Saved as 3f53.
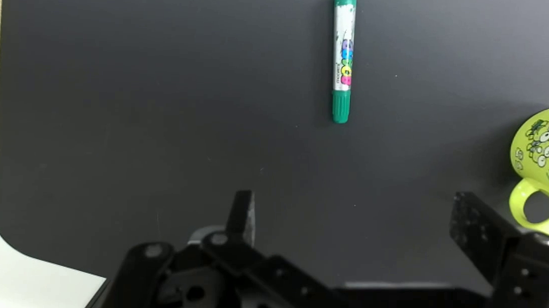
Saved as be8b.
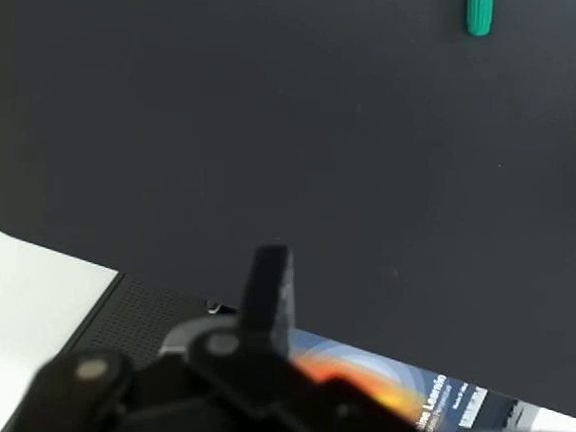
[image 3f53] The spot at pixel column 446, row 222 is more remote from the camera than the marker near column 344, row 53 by 74 mm.
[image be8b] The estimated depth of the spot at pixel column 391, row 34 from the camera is 503 mm.
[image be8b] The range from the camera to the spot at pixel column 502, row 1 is 481 mm.
